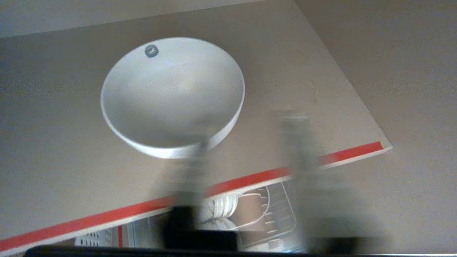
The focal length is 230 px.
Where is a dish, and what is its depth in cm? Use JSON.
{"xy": [171, 93], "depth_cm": 21.1}
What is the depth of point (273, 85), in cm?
27.3
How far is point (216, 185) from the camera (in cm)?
21.6
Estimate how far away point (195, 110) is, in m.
0.206
